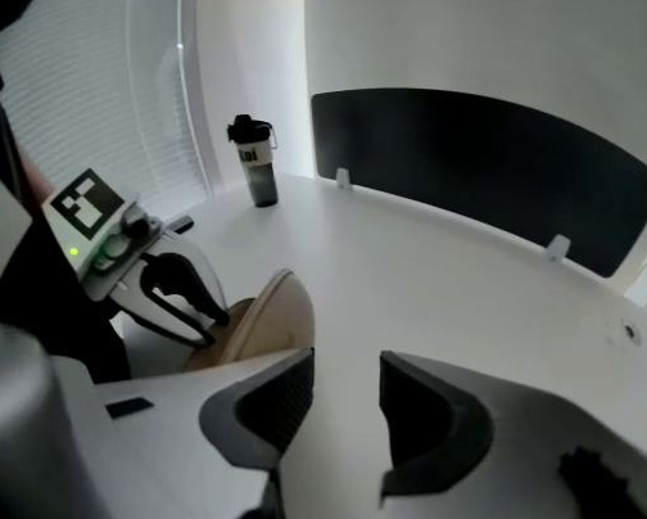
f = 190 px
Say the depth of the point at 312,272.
29.0cm

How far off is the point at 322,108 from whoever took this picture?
42.9cm

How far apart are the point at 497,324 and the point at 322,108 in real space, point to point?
58.7cm

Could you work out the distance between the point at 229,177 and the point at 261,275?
51.5cm

